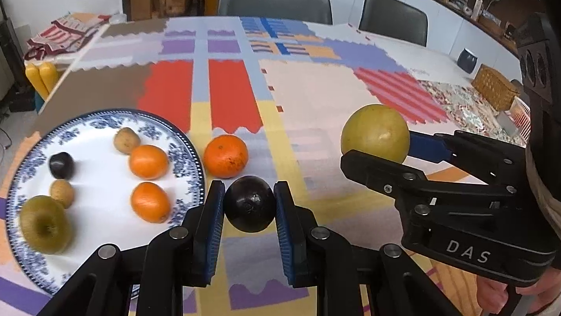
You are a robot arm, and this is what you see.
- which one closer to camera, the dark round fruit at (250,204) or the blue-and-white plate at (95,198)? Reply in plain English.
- The dark round fruit is in front.
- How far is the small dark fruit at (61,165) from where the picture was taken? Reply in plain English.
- Its depth is about 17.8 cm.
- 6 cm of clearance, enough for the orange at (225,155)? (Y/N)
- Y
